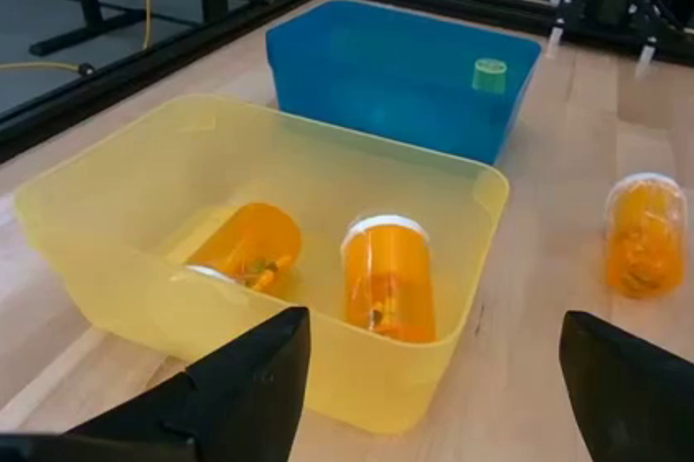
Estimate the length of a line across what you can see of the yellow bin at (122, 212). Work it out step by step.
Physical size ≈ 20.4 cm
Edges: (60, 166), (466, 312)
Apparent size = √((466 - 60)² + (312 - 166)²) = 431 px
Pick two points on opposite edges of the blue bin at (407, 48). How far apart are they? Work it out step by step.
Physical size ≈ 18.5 cm
Edges: (267, 41), (518, 104)
Apparent size = √((518 - 267)² + (104 - 41)²) = 259 px
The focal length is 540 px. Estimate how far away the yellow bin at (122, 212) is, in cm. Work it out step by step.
Depth = focal length · physical size / apparent size = 540 · 20.4 / 431 = 25.6 cm
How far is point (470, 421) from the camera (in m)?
0.230
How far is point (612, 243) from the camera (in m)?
0.318
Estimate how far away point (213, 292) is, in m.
0.196
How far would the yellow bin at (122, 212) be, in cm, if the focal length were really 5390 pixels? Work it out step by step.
Depth = focal length · physical size / apparent size = 5390 · 20.4 / 431 = 255.1 cm
